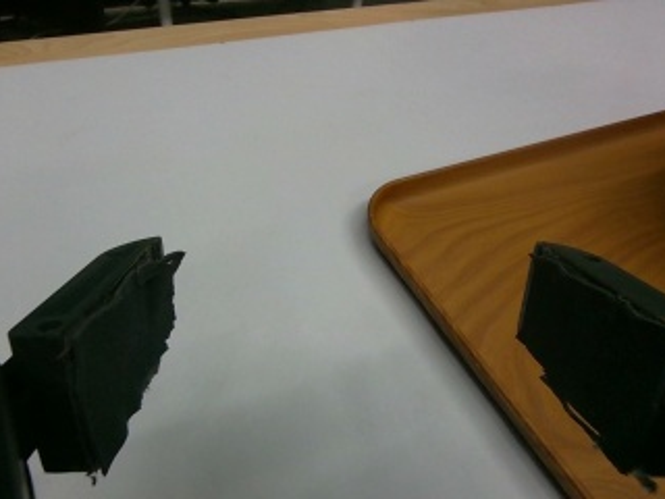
Input: Locate a white mat and estimate the distance from the camera (centimeters).
Output: 279,156, 28.4 centimeters
Input: Where along the depth axis is the spot at pixel 458,125, counting from the camera?
Output: 33.2 centimeters
